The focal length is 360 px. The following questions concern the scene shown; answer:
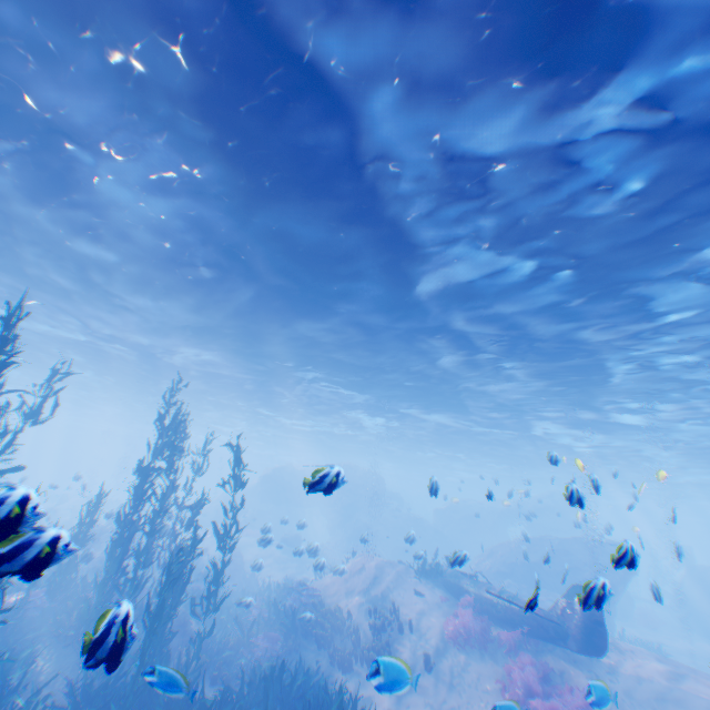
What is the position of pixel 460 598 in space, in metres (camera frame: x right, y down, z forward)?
(4.45, 10.22, 14.91)

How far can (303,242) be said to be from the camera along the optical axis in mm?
10781

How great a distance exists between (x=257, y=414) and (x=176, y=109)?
3064cm

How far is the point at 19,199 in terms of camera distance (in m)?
10.8

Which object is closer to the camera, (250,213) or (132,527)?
(250,213)

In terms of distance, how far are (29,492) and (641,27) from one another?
946 cm

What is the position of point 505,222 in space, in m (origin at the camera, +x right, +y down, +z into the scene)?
(3.82, -3.37, 9.02)

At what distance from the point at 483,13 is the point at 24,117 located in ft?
32.5

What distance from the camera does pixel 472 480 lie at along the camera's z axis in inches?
2491

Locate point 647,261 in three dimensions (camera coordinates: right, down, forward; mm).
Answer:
(7874, -2525, 9562)

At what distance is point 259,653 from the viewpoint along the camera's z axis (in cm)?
1205

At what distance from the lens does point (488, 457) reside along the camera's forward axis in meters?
39.8

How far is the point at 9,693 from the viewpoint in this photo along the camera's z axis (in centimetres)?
796

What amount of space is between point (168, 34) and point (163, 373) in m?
23.9

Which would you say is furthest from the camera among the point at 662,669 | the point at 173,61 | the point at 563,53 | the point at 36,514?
the point at 662,669

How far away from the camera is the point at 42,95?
7605 mm

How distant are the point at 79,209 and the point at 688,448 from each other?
37313 millimetres

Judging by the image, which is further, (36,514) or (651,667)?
(651,667)

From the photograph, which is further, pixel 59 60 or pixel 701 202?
pixel 701 202

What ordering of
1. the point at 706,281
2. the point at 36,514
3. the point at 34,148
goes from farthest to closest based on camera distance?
1. the point at 706,281
2. the point at 34,148
3. the point at 36,514

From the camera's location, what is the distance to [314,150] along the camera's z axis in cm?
790

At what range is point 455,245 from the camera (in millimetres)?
10023

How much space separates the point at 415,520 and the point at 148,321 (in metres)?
30.8
